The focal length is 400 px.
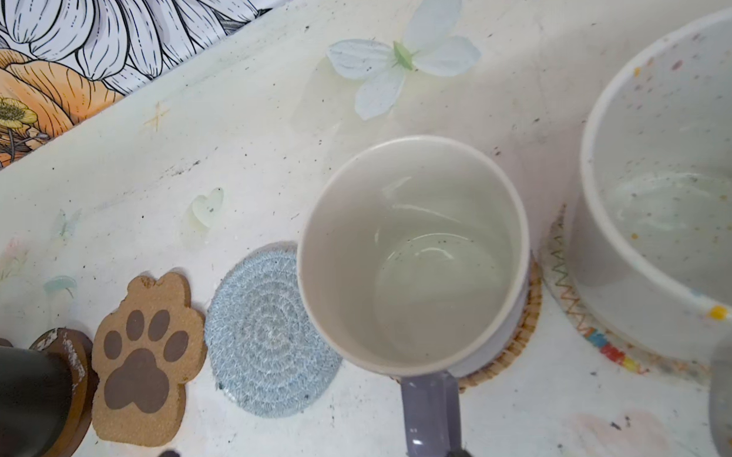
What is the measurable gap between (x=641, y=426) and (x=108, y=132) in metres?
0.487

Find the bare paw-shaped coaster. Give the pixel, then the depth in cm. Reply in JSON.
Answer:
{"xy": [148, 356], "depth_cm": 27.8}

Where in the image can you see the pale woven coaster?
(568, 295)

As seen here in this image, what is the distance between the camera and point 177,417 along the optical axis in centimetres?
25.4

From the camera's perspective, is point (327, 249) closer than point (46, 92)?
Yes

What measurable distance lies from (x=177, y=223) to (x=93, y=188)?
5.54 inches

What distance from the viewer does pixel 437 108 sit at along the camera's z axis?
27.3cm

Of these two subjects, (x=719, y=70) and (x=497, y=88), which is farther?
(x=497, y=88)

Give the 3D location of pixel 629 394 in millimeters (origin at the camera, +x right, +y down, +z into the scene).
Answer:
(116, 70, 193)

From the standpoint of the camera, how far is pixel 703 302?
0.111 metres

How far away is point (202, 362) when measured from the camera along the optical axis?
266 mm

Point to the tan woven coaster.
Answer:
(533, 312)

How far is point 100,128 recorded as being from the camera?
409mm

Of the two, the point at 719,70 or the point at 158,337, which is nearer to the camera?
the point at 719,70

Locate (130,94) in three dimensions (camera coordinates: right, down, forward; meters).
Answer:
(-0.284, -0.150, 0.444)

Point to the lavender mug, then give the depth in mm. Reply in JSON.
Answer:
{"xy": [412, 251], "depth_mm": 230}

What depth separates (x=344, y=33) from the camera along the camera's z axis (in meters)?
0.326

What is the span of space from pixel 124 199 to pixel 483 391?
34.3 cm

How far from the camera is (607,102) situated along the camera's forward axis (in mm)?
135

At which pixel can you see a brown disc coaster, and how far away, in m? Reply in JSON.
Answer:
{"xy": [71, 362], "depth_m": 0.296}

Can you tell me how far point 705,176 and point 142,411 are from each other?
0.350 m

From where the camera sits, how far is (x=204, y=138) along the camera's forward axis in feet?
1.127

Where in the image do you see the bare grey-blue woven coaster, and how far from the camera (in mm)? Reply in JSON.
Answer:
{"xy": [268, 330], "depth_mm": 253}
